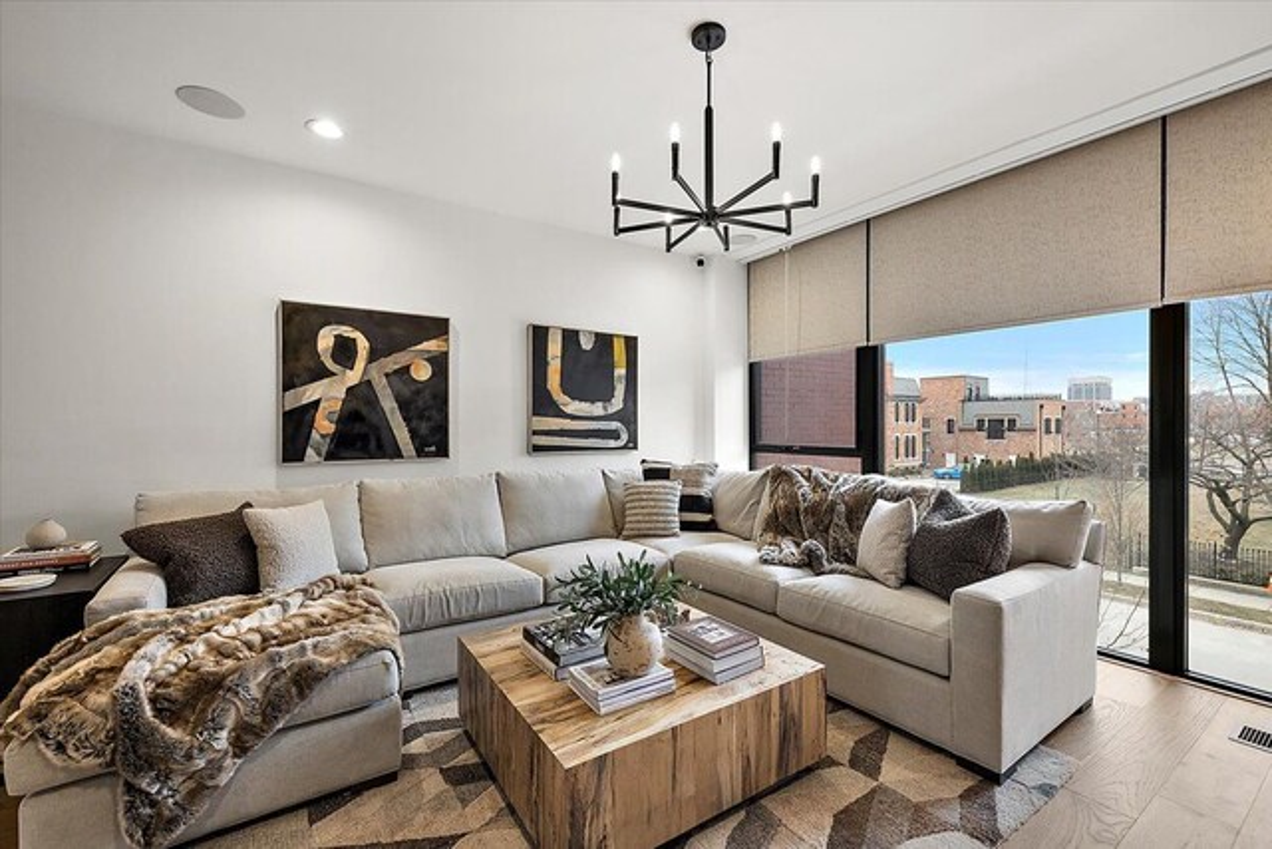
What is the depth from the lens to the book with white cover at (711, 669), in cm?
190.6
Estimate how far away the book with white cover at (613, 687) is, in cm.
177.3
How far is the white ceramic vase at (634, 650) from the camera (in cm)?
177.6
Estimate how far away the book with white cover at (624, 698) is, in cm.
174.3
